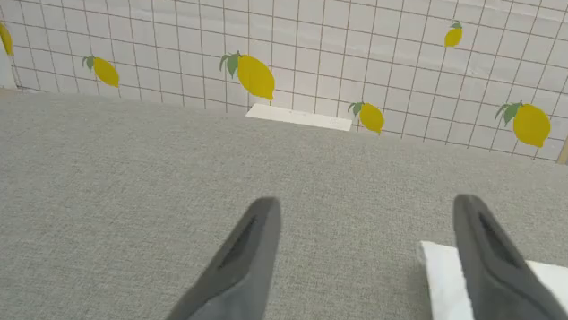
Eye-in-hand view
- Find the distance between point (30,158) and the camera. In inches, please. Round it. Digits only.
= 14
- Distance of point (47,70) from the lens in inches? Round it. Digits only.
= 43
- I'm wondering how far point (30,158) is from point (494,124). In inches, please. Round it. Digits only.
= 33
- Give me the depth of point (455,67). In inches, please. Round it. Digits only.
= 33
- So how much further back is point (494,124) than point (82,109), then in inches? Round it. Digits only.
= 17
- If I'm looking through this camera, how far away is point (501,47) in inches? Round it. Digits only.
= 32
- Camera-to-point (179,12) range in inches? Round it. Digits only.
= 37
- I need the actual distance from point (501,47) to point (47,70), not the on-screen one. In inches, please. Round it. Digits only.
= 39
